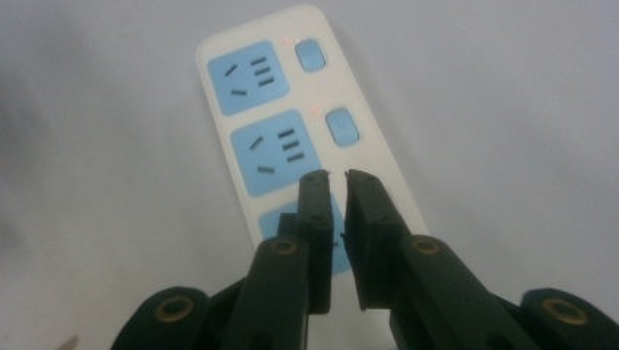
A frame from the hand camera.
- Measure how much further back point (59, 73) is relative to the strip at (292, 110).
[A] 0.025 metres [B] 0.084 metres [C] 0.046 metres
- [C]
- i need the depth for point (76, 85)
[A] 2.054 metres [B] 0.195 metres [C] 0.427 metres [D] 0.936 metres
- [B]
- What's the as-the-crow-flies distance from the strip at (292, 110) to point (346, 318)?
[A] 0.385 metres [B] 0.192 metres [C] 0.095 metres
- [C]
